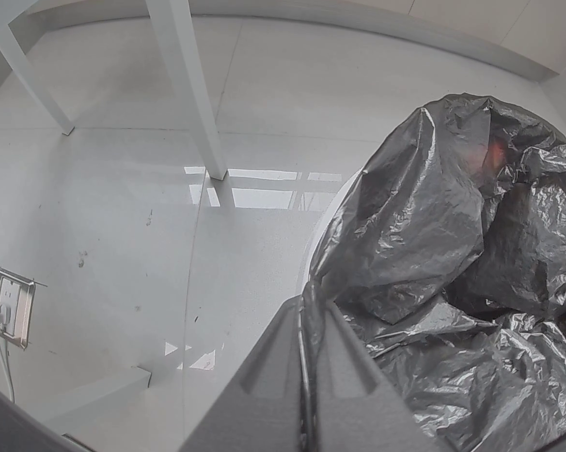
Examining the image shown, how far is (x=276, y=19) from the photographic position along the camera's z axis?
1.952 ft

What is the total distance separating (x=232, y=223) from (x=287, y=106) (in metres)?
0.274

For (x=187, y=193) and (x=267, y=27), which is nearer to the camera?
(x=187, y=193)

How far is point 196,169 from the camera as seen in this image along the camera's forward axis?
42.4 centimetres

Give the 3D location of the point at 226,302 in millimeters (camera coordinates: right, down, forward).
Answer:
(-81, 111, 361)

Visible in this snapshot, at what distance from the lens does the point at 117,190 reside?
1.315 feet

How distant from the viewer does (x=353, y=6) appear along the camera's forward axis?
0.512 m

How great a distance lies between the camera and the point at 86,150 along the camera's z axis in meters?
0.418

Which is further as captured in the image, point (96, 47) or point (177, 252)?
point (96, 47)

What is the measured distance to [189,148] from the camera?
1.431 ft

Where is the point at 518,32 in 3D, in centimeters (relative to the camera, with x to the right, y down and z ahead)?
(77.6, -59.1, 44.1)

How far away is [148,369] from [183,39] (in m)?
0.407

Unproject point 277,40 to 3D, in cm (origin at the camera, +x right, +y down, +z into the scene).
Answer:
(-2.3, -49.3, 55.8)

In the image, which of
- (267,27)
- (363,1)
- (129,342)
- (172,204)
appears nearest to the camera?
(129,342)

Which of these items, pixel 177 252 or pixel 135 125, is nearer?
pixel 177 252

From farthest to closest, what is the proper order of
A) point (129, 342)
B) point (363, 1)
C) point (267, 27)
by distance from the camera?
1. point (267, 27)
2. point (363, 1)
3. point (129, 342)

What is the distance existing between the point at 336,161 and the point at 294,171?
0.083 metres

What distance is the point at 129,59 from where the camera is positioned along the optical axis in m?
0.505

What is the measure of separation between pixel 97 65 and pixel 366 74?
72.4 cm

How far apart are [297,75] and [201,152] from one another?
1.100ft

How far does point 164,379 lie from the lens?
0.319 meters

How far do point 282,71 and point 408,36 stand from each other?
1.600 feet

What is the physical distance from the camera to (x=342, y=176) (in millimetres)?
439
